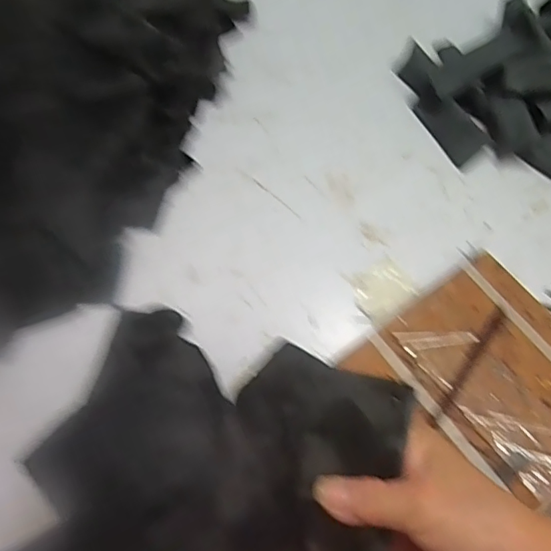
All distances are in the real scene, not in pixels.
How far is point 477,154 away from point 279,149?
208mm

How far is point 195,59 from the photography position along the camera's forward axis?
55.5 centimetres

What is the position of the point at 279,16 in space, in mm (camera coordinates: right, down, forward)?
(6, -331, 644)

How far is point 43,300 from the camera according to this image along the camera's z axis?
472 mm

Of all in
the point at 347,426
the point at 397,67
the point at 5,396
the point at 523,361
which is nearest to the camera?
the point at 347,426

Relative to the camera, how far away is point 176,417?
39.1 centimetres

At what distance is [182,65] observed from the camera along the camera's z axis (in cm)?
54.6

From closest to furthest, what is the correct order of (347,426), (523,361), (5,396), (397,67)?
(347,426) → (523,361) → (5,396) → (397,67)

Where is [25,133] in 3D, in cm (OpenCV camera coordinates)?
(-21.6, -12.5, 47.9)

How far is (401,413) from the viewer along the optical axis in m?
0.286

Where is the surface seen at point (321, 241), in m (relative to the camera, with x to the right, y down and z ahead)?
(0.045, -0.033, 0.486)

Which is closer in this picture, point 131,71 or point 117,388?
point 117,388

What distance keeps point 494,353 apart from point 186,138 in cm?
37.2

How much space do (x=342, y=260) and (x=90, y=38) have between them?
13.10 inches

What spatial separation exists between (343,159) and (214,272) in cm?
17.9

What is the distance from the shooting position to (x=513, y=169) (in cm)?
50.3

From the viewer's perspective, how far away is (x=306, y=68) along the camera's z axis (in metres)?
0.588

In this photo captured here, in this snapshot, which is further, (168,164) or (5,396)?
(168,164)

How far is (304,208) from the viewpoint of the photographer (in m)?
0.503

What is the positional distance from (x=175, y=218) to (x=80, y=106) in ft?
0.443

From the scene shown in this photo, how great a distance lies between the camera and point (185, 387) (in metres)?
0.401

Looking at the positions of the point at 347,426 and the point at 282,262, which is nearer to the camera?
the point at 347,426

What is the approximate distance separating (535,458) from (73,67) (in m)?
0.531
